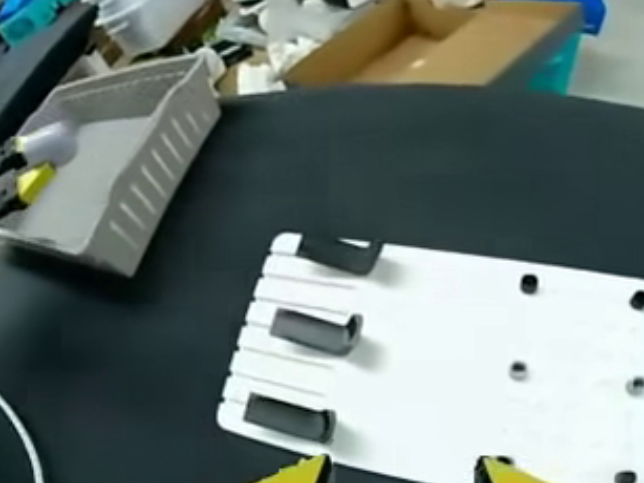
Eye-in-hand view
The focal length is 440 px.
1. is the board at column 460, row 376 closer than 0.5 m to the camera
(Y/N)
Y
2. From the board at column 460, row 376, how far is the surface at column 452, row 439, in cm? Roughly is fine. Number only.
4
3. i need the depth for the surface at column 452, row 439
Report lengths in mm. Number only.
243
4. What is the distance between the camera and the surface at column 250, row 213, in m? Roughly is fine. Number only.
0.40
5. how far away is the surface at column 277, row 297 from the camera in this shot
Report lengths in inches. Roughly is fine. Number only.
13
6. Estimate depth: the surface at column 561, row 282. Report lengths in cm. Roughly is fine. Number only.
27
